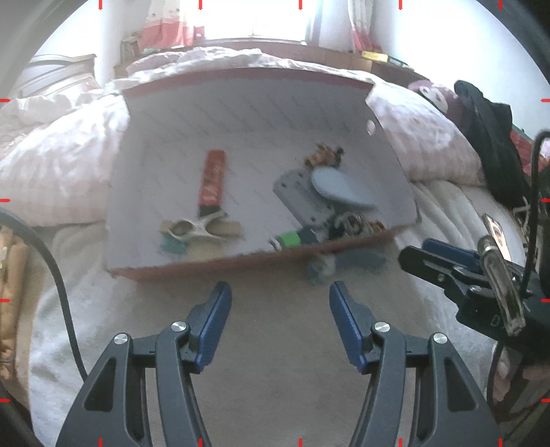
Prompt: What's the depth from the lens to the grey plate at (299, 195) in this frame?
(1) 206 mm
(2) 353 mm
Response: (1)

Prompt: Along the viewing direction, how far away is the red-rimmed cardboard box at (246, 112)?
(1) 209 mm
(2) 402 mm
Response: (1)

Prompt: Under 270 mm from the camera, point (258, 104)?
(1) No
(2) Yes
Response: (2)

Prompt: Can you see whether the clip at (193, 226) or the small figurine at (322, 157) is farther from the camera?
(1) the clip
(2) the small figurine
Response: (2)

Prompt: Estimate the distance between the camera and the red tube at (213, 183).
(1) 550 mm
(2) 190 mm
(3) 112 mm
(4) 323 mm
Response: (2)

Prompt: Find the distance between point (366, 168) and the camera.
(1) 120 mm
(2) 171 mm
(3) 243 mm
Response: (3)

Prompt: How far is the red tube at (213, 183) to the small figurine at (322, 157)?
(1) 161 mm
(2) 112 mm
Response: (2)

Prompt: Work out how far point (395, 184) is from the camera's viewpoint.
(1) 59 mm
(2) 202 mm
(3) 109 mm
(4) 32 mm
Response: (2)

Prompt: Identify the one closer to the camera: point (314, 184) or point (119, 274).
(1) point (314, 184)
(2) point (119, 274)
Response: (2)

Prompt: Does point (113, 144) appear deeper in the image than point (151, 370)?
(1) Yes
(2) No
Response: (1)

